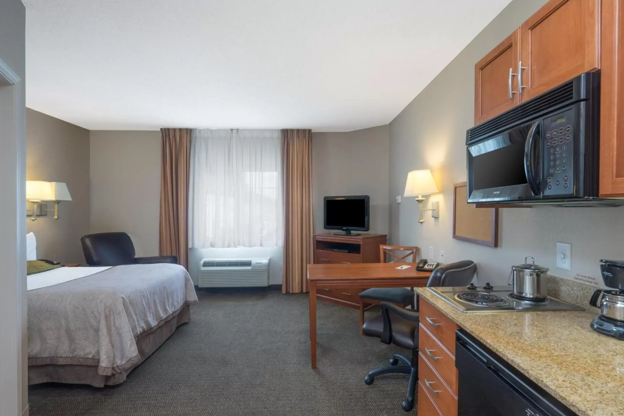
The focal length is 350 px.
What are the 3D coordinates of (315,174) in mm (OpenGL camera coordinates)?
(55, 524, -5253)

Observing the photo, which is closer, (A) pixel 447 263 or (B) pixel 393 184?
(A) pixel 447 263

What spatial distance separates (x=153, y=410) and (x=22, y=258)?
3.90 ft

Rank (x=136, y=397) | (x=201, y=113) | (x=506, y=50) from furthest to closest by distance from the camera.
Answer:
(x=201, y=113) → (x=136, y=397) → (x=506, y=50)

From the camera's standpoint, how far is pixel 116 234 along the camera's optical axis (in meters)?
4.59

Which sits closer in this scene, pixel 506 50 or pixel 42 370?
pixel 506 50

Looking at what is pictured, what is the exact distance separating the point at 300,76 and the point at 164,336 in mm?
2662

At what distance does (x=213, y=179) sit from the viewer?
5.16 metres

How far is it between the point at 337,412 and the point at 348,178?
139 inches

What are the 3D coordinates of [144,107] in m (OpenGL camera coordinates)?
(-1.93, 1.17, -3.95)

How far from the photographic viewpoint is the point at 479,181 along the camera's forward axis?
5.40 ft

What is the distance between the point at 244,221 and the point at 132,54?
9.67 feet

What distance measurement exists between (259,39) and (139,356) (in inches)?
96.5

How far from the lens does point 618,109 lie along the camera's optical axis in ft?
3.20

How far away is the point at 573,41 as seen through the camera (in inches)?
45.1

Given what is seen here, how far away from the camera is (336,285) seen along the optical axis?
8.50 ft

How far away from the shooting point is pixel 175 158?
5.05 meters

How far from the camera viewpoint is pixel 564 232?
162 centimetres

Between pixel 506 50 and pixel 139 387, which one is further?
pixel 139 387

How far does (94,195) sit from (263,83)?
3538 mm

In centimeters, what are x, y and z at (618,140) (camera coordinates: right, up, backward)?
(87, 19, -98)

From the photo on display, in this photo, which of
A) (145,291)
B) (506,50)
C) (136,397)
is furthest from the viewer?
(145,291)

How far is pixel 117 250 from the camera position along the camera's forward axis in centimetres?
447
